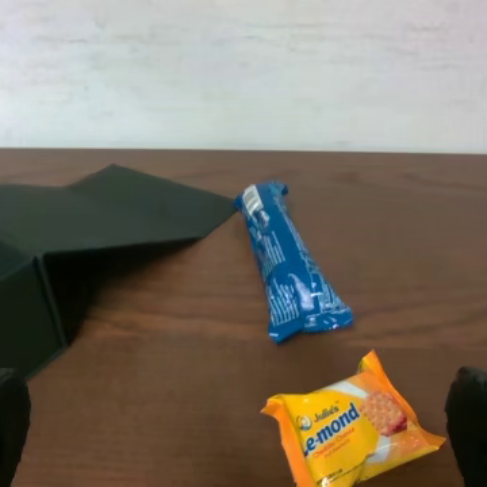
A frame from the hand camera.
The packet at 306,306 — how far ahead of the fingertips along the approach axis? No need to be exact. Tell me briefly. About 18cm, forward only.
Relative to the hand, does the packet at 306,306 fall on the left or right? Answer in a sentence. That's right.
How far does the hand need to go straight ahead to be even with the yellow snack pack? No need to be exact. Tell me briefly. 10cm ahead.
How do I reposition the tool tip sideways and up or down so it's aimed at the yellow snack pack? No need to be exact. Answer in a sentence. Correction is 6cm right and 12cm down.
